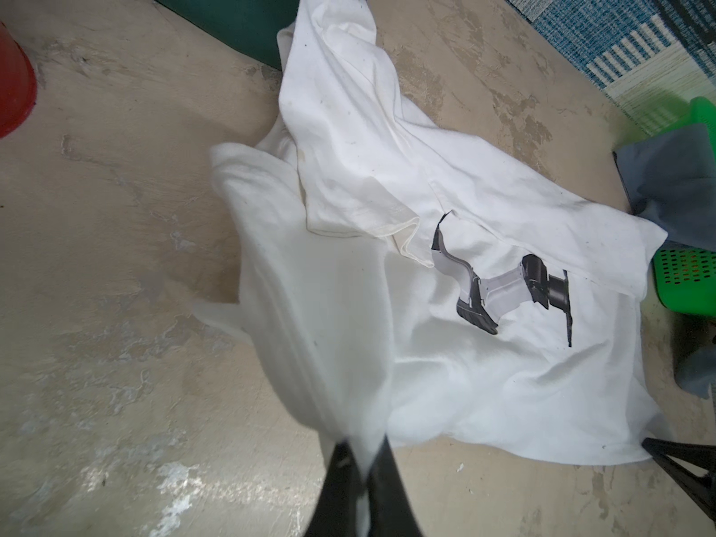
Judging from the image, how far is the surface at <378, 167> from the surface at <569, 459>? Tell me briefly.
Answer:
About 14.8 inches.
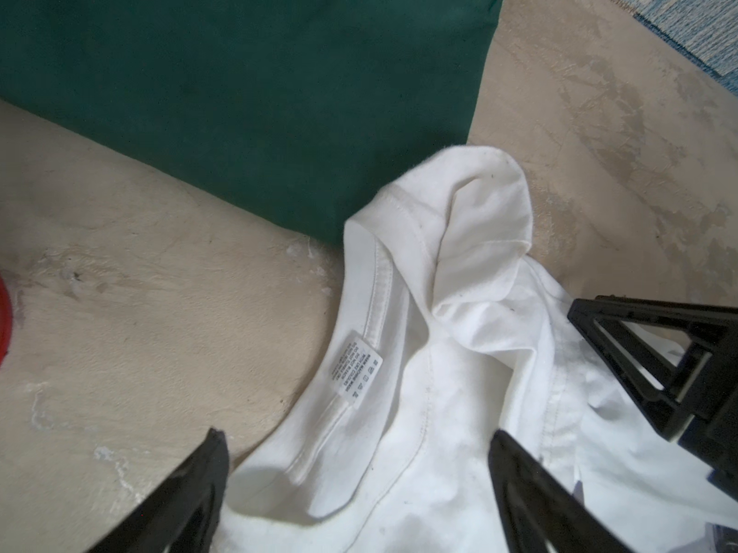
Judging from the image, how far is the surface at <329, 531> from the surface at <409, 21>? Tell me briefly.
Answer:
About 11.5 inches.
